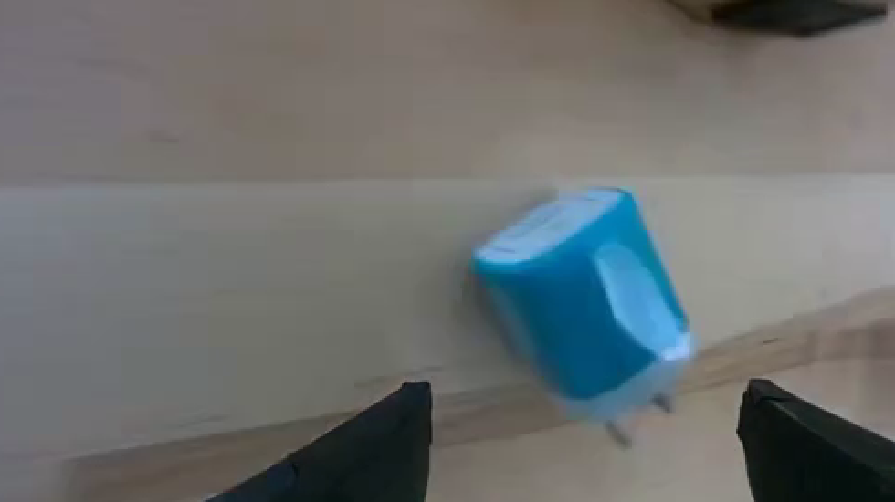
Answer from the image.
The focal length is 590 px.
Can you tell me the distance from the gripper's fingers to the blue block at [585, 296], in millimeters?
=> roughly 25 mm
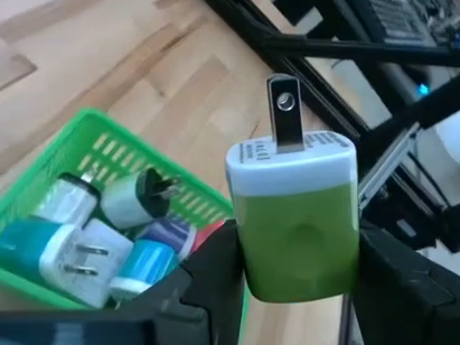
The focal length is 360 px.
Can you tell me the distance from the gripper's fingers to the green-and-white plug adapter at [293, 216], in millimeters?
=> roughly 32 mm
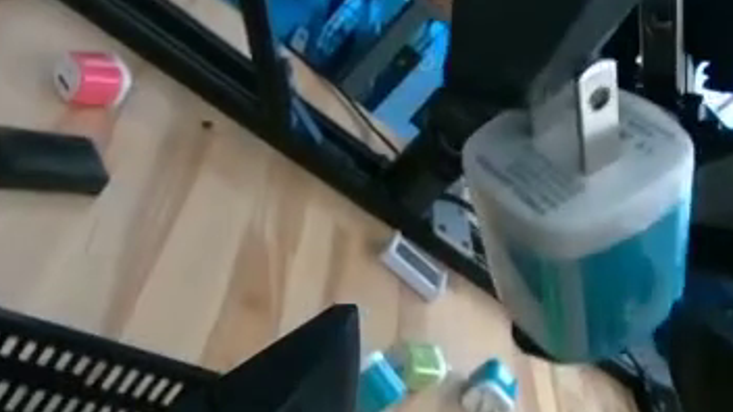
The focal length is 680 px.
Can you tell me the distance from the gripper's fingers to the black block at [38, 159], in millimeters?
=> roughly 355 mm
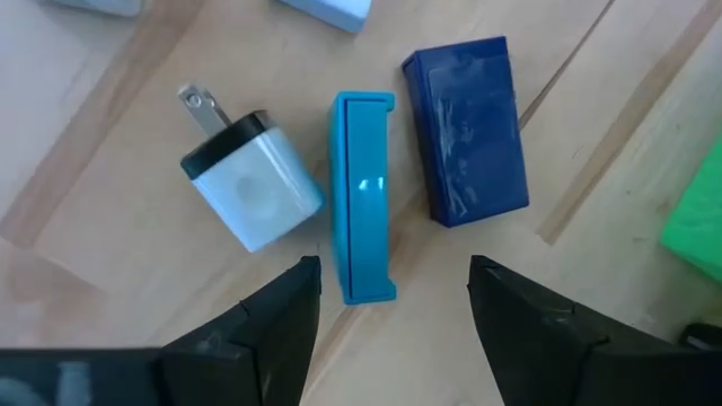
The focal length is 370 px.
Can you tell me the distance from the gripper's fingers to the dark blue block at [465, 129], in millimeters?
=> roughly 53 mm
